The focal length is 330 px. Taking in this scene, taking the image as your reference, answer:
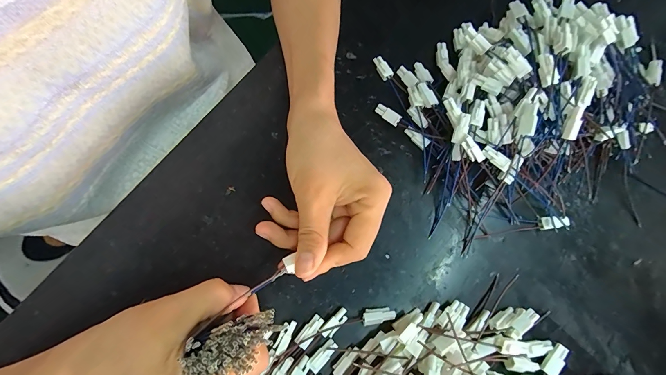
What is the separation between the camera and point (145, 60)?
0.776 feet

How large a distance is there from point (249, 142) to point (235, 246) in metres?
0.093

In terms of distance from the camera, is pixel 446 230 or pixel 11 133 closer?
pixel 11 133

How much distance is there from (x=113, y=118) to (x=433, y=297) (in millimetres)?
287

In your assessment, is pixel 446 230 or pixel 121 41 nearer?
pixel 121 41

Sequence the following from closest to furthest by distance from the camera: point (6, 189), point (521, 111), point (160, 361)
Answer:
1. point (160, 361)
2. point (6, 189)
3. point (521, 111)

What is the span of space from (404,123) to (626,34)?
0.611ft

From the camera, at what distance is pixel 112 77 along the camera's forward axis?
22.6cm

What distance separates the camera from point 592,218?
11.85 inches

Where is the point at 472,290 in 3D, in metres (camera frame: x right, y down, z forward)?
(0.116, 0.086, 0.270)

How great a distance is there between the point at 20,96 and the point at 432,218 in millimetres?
296

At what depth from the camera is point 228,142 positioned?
0.293m

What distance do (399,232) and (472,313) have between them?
86mm

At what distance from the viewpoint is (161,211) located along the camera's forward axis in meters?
0.268

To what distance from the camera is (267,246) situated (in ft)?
0.873

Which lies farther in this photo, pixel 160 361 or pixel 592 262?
pixel 592 262

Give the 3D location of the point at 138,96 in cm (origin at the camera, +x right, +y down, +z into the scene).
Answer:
(-15.1, -7.1, 25.4)

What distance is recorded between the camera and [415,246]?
27.7 cm

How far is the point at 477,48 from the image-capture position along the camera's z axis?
27.6cm

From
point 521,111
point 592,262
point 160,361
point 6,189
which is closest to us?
point 160,361

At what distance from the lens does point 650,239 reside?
0.301 m

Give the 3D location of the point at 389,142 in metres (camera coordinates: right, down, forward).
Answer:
(0.053, -0.042, 0.304)
